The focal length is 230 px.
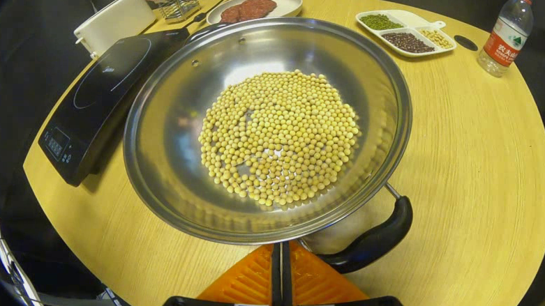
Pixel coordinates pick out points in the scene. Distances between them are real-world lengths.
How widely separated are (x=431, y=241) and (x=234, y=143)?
22.3cm

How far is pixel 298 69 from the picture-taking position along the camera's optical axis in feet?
0.792

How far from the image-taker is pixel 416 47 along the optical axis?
26.4 cm

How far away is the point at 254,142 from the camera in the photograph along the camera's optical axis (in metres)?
0.217

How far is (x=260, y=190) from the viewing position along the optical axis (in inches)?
7.68

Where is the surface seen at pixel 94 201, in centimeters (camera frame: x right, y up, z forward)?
(-26.5, -8.1, 24.7)

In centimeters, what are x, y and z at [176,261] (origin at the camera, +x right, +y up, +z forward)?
(-10.0, -12.7, 19.2)

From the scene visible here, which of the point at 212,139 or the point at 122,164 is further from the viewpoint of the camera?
the point at 122,164

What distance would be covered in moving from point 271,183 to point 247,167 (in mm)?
30

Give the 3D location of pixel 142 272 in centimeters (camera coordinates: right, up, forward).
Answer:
(-15.1, -15.5, 18.9)

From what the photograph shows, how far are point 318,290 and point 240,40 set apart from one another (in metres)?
0.274

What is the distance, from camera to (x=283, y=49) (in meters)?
0.235

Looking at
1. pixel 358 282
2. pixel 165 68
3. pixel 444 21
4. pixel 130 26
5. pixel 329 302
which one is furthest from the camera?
pixel 130 26

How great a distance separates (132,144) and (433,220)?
0.294m

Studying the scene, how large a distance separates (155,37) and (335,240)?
0.460 m

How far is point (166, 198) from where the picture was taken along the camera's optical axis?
0.525ft

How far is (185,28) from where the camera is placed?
322mm

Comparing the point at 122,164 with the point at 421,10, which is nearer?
the point at 122,164

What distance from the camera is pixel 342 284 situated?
0.089 metres

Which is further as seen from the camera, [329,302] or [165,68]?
[165,68]

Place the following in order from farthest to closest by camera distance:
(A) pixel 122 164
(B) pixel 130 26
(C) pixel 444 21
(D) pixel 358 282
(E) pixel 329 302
(B) pixel 130 26, (C) pixel 444 21, (A) pixel 122 164, (D) pixel 358 282, (E) pixel 329 302

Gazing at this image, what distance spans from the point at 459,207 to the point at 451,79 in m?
0.214

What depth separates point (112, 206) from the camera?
23.6 cm
